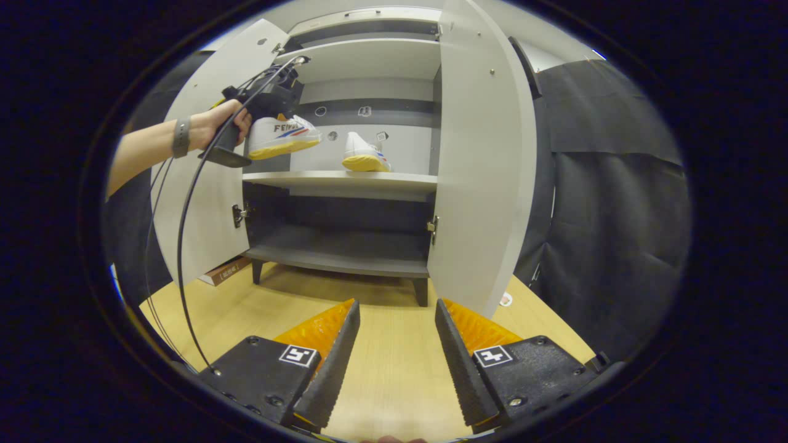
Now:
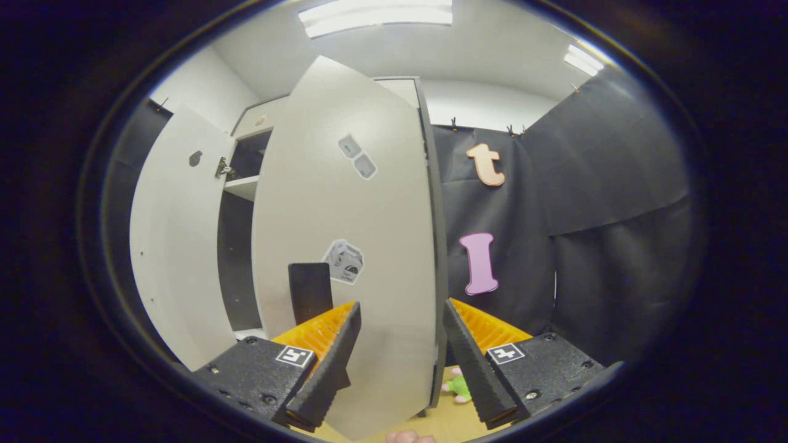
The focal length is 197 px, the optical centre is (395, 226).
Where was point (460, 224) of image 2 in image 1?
hidden
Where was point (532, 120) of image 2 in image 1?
[545, 66]
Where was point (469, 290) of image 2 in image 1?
hidden
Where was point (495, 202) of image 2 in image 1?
hidden
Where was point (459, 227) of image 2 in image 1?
hidden
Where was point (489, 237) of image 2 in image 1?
hidden
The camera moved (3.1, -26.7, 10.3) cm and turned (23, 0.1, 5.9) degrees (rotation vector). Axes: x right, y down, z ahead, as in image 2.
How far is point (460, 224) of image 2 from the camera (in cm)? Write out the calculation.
In image 1: hidden, so can't triangulate
Depth by eye ~ 80.7 cm
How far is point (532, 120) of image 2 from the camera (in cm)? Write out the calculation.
In image 1: (545, 66)
Lens distortion: too large to triangulate
Depth by eye ~ 95.3 cm
